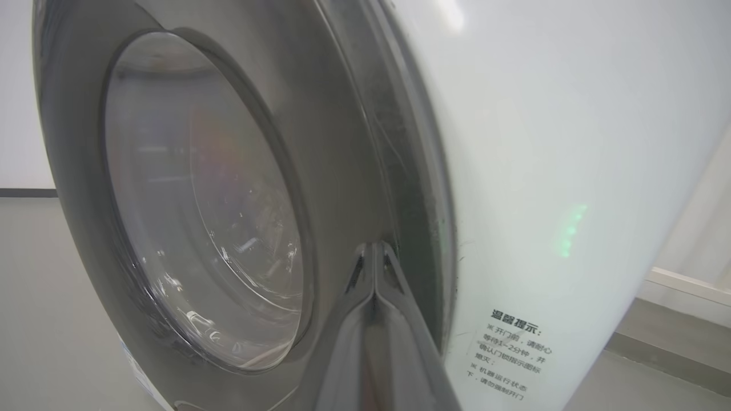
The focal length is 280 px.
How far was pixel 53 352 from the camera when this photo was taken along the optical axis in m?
0.62

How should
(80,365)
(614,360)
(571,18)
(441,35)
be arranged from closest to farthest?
(571,18)
(441,35)
(80,365)
(614,360)

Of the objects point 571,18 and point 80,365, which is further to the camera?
point 80,365

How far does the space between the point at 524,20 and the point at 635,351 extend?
1163mm

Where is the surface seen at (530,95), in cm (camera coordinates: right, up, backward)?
(6.3, 4.1, -10.3)

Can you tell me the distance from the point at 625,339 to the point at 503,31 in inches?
44.37

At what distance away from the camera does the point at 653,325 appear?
2.756 feet

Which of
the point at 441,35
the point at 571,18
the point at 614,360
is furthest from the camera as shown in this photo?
the point at 614,360

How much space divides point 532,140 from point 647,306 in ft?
4.16

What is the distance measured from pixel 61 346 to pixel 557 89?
102.6 centimetres

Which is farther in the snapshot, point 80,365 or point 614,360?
point 614,360

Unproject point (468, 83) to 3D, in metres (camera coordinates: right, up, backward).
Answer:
(0.044, 0.050, -0.114)

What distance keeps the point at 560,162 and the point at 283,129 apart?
4.51 inches

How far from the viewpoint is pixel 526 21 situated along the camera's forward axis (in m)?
0.10

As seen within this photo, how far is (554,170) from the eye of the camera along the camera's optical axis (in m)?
0.10

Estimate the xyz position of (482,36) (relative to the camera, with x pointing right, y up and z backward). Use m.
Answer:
(0.047, 0.065, -0.106)

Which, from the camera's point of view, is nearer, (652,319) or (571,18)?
(571,18)

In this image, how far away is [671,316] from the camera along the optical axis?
87.3cm

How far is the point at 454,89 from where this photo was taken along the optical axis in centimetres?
11.7

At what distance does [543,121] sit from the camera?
10.3 centimetres

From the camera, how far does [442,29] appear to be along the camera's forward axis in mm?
112

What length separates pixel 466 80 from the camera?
0.11 metres

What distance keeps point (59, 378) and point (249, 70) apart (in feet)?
2.83
